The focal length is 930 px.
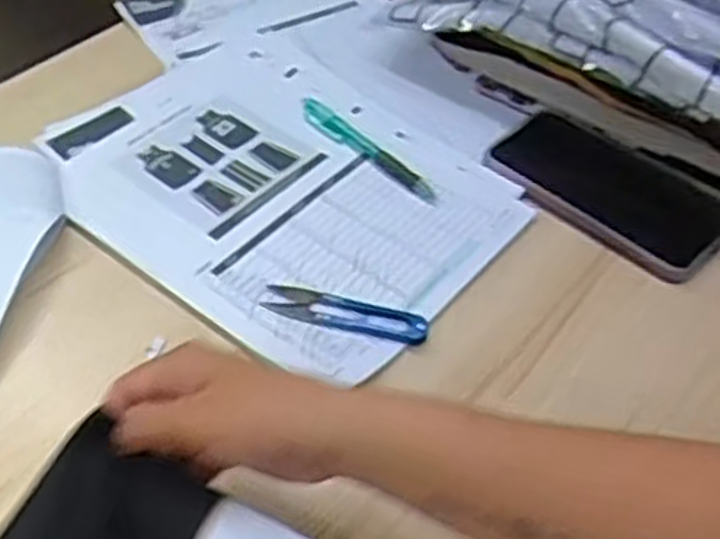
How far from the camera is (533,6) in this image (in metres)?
0.65

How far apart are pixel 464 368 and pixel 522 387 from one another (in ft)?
0.12

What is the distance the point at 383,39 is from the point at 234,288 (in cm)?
26.6

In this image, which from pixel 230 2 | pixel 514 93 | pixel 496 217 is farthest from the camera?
pixel 230 2

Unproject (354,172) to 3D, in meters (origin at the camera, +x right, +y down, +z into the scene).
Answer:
(-0.004, -0.070, 0.665)

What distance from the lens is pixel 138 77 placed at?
763 millimetres

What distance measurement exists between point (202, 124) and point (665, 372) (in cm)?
36.9

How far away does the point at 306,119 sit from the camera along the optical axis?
0.70m

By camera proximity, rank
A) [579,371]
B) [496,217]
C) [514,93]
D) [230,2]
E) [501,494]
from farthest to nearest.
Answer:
[230,2], [514,93], [496,217], [579,371], [501,494]

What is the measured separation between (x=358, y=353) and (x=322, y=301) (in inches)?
1.64

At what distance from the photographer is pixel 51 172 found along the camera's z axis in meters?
0.64

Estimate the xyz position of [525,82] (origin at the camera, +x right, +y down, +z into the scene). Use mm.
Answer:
(126, -143, 719)

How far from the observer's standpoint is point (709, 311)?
606 mm

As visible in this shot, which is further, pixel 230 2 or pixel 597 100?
pixel 230 2

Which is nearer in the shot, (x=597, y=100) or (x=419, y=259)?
(x=419, y=259)

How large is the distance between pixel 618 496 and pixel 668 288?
9.53 inches

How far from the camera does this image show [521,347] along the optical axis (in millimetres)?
579

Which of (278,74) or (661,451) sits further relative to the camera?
(278,74)

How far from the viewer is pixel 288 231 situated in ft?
2.03

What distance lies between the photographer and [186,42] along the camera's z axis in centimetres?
78.2

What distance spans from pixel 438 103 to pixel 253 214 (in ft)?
0.64

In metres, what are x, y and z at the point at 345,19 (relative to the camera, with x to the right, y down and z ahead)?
(-0.012, -0.208, 0.775)

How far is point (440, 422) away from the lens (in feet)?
1.37
